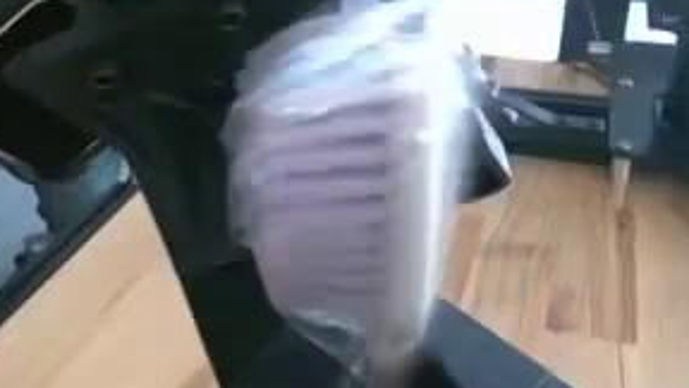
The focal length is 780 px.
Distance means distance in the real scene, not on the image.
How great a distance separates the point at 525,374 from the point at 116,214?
1.444ft

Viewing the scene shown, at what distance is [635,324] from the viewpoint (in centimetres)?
39.2

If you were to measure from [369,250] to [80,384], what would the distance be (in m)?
0.313

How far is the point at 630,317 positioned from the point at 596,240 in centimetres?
6.7

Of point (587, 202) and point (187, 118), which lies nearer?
point (187, 118)

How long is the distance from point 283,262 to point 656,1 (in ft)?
1.499

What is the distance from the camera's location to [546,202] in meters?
0.489

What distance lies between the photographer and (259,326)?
11.7 centimetres

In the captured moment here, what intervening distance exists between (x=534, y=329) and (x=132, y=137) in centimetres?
30.0

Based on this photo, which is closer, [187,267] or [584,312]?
[187,267]

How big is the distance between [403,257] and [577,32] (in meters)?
0.624

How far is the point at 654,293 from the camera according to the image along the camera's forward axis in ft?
1.354

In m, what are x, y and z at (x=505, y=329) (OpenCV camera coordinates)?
(0.080, 0.067, 0.392)

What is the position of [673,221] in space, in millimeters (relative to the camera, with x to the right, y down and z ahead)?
(194, 16, 468)

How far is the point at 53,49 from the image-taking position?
0.129 meters

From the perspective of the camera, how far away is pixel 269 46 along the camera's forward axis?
0.124 meters

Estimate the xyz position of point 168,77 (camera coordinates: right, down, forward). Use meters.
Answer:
(-0.030, -0.020, 0.129)

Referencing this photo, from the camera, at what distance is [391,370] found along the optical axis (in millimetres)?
90

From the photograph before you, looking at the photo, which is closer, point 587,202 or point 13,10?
point 13,10

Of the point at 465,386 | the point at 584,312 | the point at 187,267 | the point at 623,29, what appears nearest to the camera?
the point at 465,386

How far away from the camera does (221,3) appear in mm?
119

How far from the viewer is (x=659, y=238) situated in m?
0.454

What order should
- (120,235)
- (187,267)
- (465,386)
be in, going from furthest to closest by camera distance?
(120,235)
(187,267)
(465,386)
